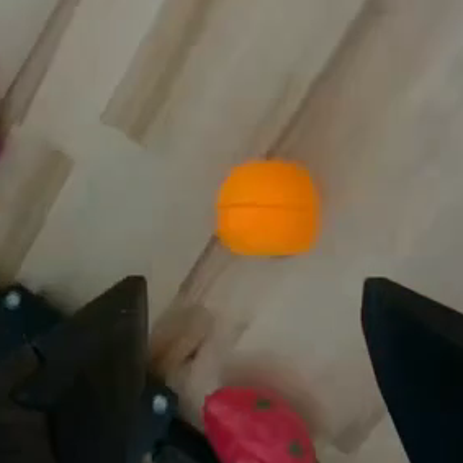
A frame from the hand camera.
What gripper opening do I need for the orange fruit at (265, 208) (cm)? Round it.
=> Approximately 5 cm
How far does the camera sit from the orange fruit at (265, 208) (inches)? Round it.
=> Approximately 10 in
